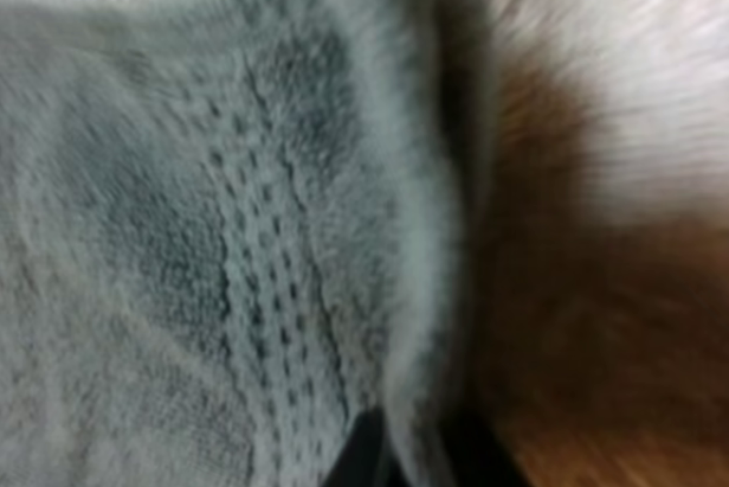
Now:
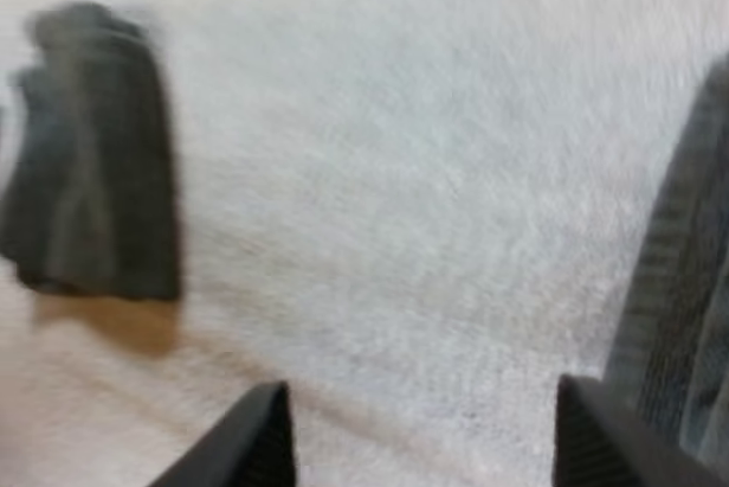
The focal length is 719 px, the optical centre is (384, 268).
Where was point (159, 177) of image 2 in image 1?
out of view
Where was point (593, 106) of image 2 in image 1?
out of view
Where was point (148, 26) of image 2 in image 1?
out of view
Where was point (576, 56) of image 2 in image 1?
out of view
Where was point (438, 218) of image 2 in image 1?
out of view
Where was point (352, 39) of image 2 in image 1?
out of view
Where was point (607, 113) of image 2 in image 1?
out of view
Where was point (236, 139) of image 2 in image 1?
out of view
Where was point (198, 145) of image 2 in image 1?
out of view
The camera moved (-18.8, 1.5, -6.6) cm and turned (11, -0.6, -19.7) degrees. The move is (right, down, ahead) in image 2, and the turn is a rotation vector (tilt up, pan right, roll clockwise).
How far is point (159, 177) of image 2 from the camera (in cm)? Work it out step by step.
Same point in image 1: out of view, so can't triangulate
Estimated depth: about 38.7 cm
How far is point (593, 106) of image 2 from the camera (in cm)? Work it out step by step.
Same point in image 1: out of view, so can't triangulate
Estimated depth: about 26.6 cm
